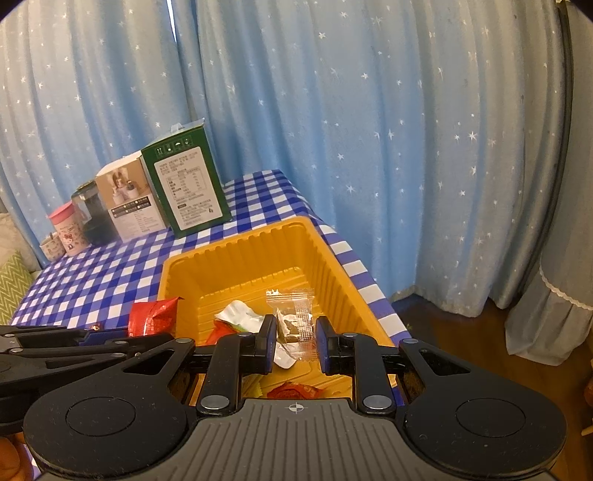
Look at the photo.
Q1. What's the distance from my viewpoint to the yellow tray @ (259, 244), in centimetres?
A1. 38.6 centimetres.

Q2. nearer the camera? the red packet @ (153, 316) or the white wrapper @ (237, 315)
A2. The red packet.

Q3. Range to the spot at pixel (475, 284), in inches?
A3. 38.7 inches.

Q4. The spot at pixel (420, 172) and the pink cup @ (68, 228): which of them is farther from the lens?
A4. The spot at pixel (420, 172).

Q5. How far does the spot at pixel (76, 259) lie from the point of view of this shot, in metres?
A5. 0.590 metres.

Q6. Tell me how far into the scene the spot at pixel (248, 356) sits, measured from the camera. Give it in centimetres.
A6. 8.8 centimetres.

